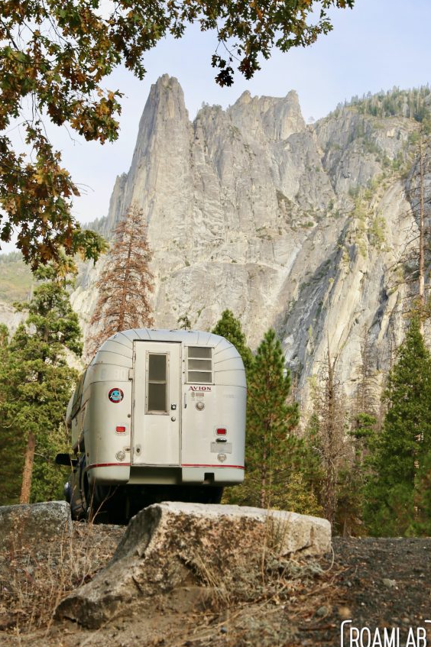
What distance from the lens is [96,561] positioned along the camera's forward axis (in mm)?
6632

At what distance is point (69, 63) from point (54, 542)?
5.21 meters

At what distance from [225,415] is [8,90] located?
640 centimetres

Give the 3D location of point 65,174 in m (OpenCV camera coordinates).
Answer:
(-1.56, -1.55, 7.19)

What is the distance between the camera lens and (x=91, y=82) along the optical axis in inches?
284

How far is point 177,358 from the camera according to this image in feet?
37.7

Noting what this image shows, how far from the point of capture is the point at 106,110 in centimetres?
728

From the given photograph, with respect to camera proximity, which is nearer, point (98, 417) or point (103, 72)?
point (103, 72)

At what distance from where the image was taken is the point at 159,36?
7904mm

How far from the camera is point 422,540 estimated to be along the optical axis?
270 inches

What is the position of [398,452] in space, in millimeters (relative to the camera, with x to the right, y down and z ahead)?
(6074, 4281, 23398)

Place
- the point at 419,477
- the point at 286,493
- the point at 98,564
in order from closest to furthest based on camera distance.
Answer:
the point at 98,564
the point at 419,477
the point at 286,493

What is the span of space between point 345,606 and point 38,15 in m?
6.15

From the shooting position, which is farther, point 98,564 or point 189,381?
point 189,381

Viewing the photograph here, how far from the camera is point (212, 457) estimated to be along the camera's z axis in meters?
11.4

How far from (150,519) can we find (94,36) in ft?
16.6

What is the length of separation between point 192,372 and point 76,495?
13.2 ft

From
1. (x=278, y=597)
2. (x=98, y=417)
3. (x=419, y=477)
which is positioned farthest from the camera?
(x=419, y=477)

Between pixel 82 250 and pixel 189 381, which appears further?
pixel 189 381

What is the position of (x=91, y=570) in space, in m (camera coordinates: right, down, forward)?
(-1.11, 2.20, 6.29)

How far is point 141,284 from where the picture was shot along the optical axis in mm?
32927

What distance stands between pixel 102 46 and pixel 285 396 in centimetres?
1575

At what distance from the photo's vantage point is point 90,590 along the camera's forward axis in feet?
16.1
